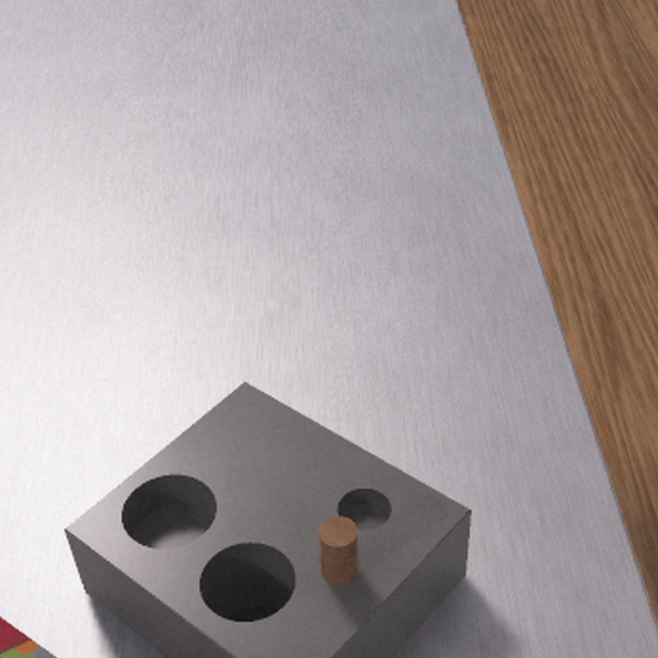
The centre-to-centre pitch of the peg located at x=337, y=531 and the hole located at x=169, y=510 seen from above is 0.067 meters.
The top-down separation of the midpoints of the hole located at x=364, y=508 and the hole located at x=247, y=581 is 0.050 meters.
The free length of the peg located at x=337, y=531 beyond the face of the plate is 0.021 meters.
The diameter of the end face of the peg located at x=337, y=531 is 0.012 meters.
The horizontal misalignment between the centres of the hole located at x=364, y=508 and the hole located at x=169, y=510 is 0.069 meters.
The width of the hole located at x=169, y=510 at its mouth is 0.034 meters.
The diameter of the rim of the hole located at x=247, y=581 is 0.032 meters.
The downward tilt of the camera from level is 41 deg.
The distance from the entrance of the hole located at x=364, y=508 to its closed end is 0.009 meters.
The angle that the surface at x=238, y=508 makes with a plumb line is 90 deg.
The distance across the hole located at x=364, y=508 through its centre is 0.019 meters.
